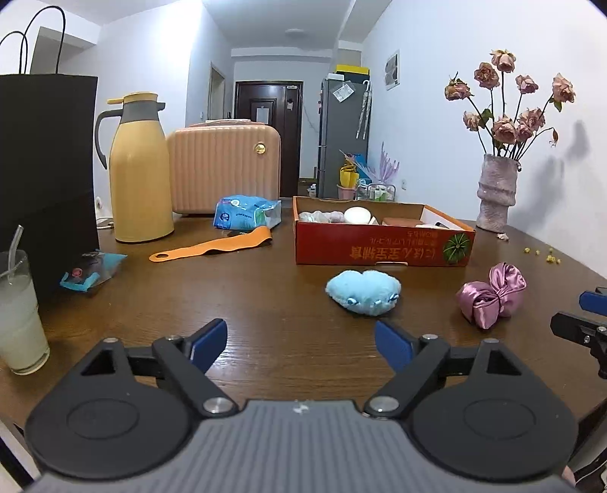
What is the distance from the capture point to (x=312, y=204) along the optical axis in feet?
2.107

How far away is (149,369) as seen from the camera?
0.085 metres

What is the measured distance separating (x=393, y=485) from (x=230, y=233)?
0.582 metres

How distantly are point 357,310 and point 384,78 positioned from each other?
9.302 feet

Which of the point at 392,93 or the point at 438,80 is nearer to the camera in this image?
the point at 438,80

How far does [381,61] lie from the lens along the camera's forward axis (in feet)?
7.840

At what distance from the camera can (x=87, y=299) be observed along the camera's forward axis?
306 mm

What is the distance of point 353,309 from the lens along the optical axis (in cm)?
32.0

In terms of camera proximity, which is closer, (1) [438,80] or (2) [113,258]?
(2) [113,258]

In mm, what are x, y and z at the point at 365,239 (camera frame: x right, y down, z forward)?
(100, -22, 440)

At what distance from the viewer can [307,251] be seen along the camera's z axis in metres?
0.447

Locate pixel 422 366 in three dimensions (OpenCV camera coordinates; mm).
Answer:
(37, 35, 77)

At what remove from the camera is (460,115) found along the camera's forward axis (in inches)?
47.50

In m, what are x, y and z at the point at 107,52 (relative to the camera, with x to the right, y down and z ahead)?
(-2.274, -2.340, 2.075)

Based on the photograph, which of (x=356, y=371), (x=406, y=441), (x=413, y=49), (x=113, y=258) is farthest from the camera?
(x=413, y=49)

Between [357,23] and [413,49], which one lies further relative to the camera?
[357,23]

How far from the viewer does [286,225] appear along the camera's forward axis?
2.185 feet

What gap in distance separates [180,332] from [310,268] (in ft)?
0.754

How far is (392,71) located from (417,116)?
2.444 feet

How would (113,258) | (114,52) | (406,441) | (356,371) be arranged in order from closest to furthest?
1. (406,441)
2. (356,371)
3. (113,258)
4. (114,52)

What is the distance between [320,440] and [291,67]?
5.293 m

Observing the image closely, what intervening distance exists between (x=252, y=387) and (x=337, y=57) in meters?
4.287

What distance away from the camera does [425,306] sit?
0.344 meters
